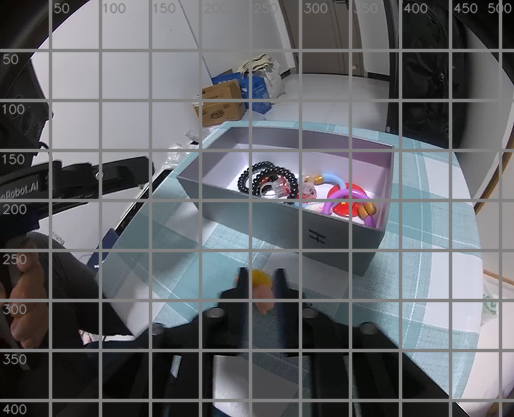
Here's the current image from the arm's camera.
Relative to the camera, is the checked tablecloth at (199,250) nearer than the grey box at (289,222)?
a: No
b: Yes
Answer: a: No
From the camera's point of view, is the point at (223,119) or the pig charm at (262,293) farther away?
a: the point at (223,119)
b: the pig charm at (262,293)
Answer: a: the point at (223,119)
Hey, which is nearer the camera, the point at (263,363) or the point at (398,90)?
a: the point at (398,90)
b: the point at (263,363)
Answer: b: the point at (263,363)
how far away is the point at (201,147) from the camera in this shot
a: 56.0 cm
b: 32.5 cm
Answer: b: 32.5 cm
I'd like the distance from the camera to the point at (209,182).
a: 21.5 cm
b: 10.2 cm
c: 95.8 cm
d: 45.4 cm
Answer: a: 21.5 cm
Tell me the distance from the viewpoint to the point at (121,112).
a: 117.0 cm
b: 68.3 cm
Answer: b: 68.3 cm
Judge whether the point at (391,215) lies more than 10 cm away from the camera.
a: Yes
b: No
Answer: a: Yes
